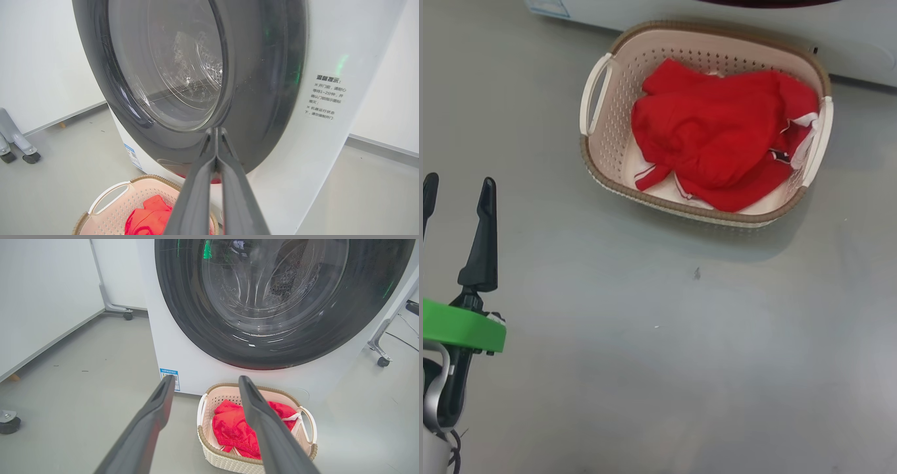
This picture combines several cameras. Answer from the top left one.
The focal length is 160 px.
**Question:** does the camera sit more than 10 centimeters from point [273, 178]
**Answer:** yes

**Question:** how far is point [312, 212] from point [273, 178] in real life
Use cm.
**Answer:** about 37.4 centimeters

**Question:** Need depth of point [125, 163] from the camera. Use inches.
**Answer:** about 27.0 inches

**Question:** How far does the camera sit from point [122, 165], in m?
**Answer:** about 0.678 meters

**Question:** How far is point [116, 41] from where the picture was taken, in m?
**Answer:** about 0.336 meters

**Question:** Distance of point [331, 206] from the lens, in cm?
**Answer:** about 50.2 centimeters

